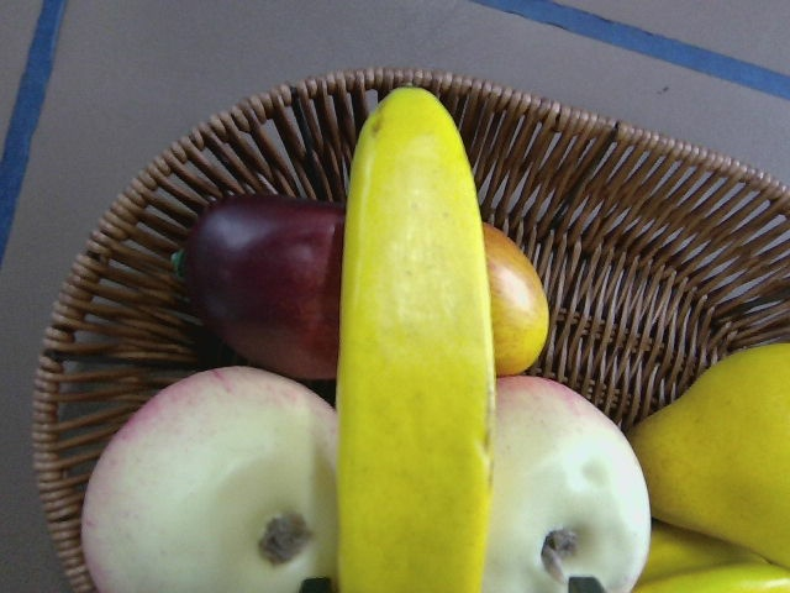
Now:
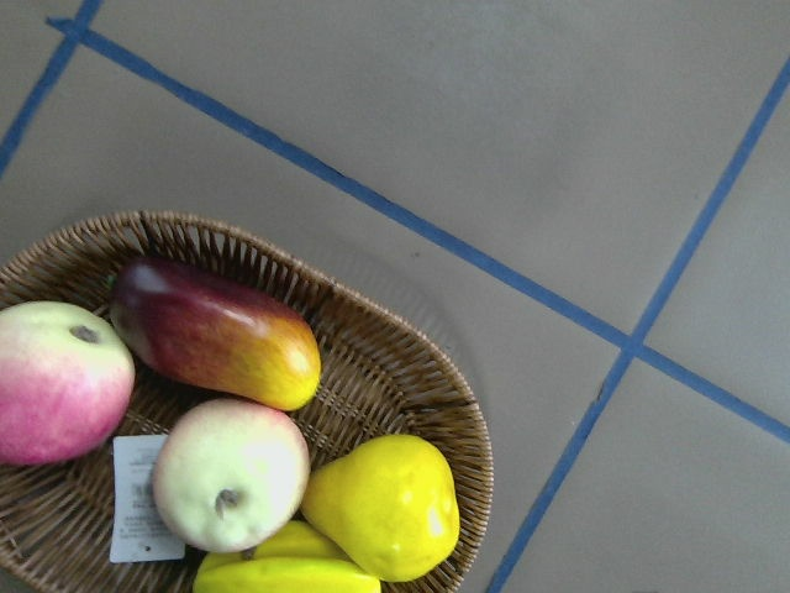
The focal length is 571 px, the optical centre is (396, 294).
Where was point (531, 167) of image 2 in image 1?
out of view
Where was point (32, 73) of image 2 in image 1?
out of view
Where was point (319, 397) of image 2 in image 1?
[591, 334]
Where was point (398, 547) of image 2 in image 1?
out of view
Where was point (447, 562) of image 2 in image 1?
out of view
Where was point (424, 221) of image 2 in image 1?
[661, 39]
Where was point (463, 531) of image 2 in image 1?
out of view
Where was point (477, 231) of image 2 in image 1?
[737, 35]
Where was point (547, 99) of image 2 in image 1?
out of view
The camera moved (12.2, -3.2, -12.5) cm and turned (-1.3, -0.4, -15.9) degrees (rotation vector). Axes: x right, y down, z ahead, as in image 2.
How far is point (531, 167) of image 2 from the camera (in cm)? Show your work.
Same point in image 1: out of view, so can't triangulate
Depth ≈ 36.8 cm
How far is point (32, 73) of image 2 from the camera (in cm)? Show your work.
Same point in image 1: out of view, so can't triangulate
Depth ≈ 33.4 cm
